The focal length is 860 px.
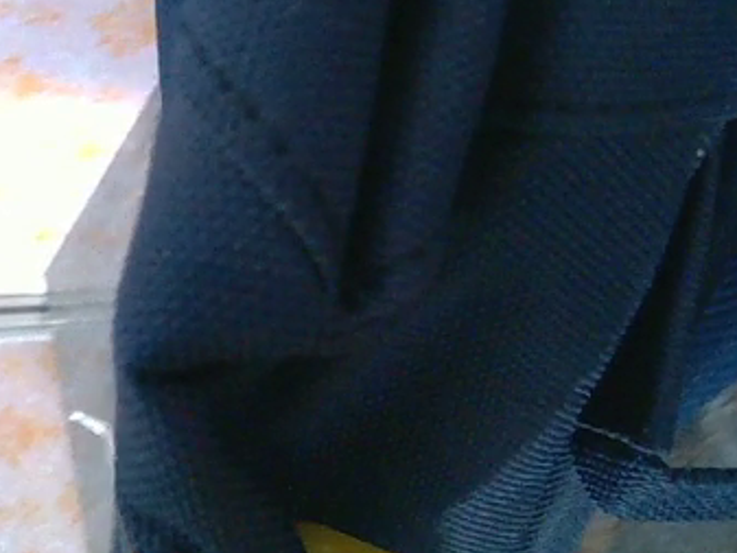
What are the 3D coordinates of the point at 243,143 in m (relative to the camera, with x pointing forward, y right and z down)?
(0.066, -0.010, -0.010)

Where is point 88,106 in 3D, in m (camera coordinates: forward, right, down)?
(0.571, -0.194, -0.118)

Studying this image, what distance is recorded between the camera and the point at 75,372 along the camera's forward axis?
0.731 metres

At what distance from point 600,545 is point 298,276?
0.253 m

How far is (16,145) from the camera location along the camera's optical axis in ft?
1.940

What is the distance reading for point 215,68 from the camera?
65 mm

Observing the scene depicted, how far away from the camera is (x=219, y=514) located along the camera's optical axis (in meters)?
0.065

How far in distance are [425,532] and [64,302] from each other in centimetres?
70.2

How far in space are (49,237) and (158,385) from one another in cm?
72.4

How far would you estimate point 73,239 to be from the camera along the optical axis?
72.4 centimetres

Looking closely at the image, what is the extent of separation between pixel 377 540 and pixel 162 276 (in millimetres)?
50

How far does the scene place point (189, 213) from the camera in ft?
0.212

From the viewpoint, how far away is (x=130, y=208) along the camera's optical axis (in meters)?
0.612

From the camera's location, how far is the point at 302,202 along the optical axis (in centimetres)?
6.8

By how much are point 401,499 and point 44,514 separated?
0.779m

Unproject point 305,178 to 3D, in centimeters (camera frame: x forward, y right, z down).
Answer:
(6.8, -0.5, -0.8)

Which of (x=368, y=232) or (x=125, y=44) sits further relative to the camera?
(x=125, y=44)

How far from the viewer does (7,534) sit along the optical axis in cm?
76.0
